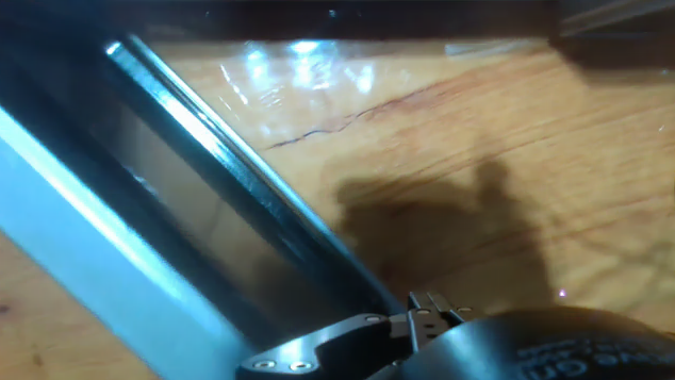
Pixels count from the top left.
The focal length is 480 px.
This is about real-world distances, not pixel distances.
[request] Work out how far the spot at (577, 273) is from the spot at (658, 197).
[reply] 3.9 in
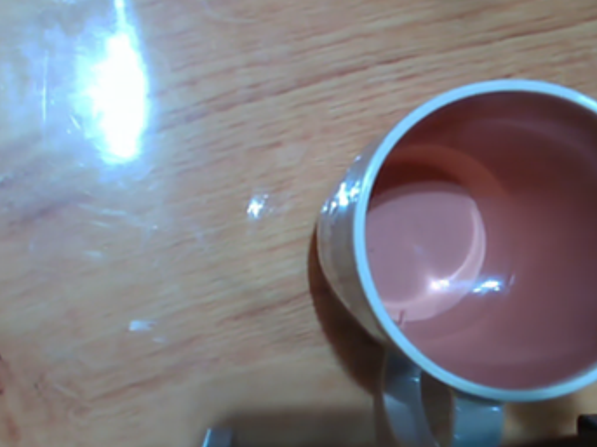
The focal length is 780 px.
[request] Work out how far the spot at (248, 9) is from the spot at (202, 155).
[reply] 2.2 in
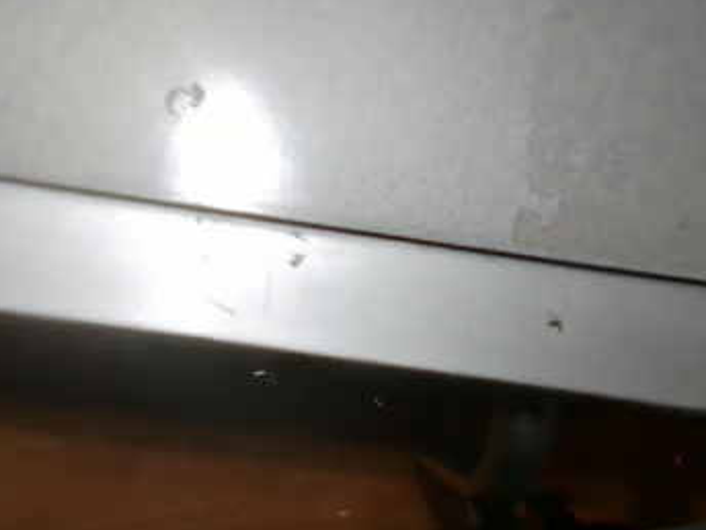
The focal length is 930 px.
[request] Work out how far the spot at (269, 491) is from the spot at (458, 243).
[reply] 11.2 in
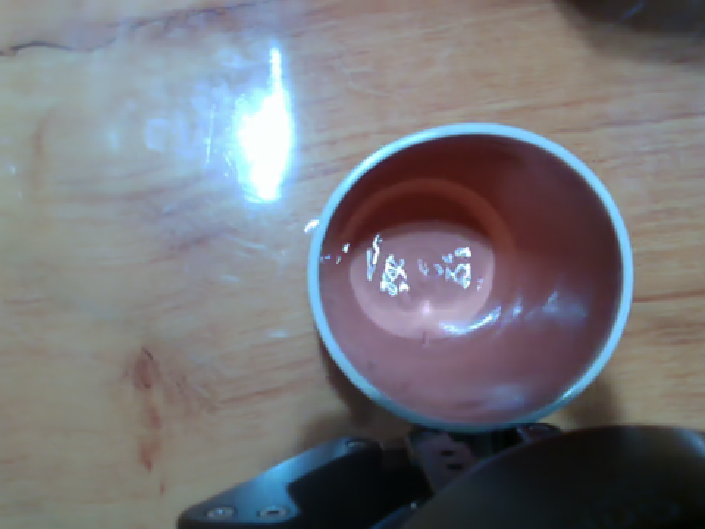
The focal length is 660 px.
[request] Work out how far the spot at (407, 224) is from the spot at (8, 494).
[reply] 7.8 in
